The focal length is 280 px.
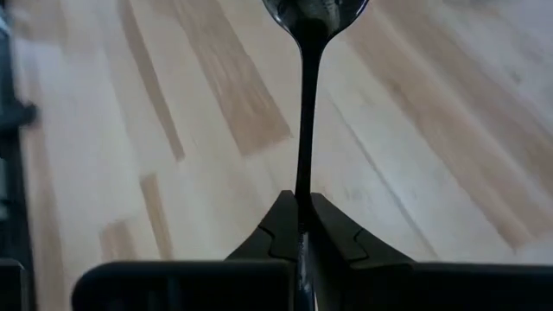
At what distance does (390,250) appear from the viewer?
0.208 feet

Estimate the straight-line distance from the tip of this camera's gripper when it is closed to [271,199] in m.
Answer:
0.107

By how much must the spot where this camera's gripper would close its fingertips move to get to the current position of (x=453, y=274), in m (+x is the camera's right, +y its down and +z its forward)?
(0.012, -0.004, -0.074)

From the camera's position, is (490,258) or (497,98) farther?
(497,98)

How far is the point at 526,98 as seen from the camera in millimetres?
218

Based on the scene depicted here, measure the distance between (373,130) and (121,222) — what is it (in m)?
0.216

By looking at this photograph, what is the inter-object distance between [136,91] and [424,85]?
0.869 feet

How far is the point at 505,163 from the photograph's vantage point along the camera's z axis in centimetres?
20.2

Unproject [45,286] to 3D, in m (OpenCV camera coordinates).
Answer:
(-0.176, 0.098, 0.212)

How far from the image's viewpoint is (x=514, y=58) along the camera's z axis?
0.232m

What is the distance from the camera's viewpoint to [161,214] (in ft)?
0.727

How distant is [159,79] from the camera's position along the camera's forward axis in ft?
0.899

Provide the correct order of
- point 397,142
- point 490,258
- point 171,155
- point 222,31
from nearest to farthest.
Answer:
point 490,258 < point 397,142 < point 171,155 < point 222,31

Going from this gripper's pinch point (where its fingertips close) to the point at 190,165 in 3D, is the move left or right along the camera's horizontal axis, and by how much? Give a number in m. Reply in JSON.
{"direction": "left", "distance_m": 0.083}

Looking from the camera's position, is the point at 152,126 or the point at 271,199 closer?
the point at 271,199

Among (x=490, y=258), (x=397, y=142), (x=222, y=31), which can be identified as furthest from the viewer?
(x=222, y=31)

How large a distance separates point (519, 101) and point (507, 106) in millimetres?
10

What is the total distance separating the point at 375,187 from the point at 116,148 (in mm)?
224

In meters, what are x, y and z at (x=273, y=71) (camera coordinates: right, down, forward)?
(-0.003, -0.080, 0.260)

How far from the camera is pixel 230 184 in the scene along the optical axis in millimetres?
224

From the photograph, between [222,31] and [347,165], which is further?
[222,31]

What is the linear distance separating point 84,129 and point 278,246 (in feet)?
0.901

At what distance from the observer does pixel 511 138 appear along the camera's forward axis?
20.8 cm

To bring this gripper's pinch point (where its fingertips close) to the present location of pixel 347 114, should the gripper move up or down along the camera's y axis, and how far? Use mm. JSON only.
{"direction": "up", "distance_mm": 54}

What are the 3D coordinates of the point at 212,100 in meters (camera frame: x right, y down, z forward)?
(-0.058, -0.052, 0.256)

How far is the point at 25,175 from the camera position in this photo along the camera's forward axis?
0.252 meters

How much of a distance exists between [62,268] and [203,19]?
26.3cm
